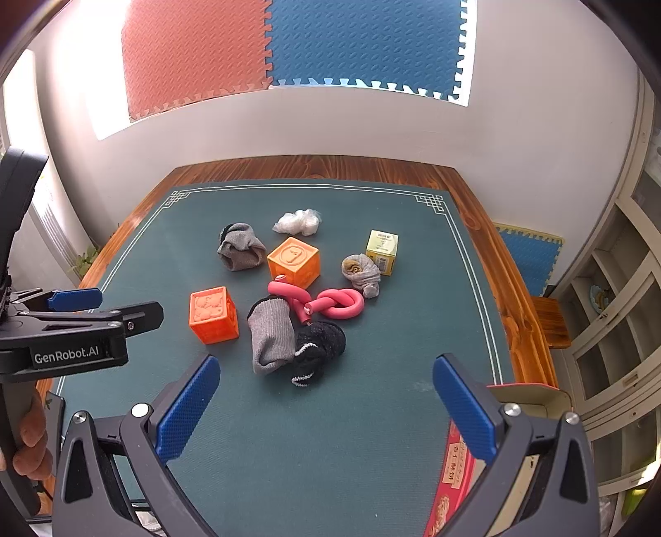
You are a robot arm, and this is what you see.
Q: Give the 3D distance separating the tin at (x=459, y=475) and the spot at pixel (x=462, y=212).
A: 0.541m
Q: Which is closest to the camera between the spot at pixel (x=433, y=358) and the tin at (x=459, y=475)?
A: The tin at (x=459, y=475)
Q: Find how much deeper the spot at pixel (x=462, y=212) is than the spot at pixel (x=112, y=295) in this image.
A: 0.151m
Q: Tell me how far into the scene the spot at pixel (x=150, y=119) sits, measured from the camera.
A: 0.614m
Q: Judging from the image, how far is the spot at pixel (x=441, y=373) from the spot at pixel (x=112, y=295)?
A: 0.551m
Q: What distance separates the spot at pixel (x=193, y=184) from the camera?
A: 0.640m
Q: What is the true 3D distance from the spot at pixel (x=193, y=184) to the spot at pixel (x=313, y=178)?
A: 0.362m
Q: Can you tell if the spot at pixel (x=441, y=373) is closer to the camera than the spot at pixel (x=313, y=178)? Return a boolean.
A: True
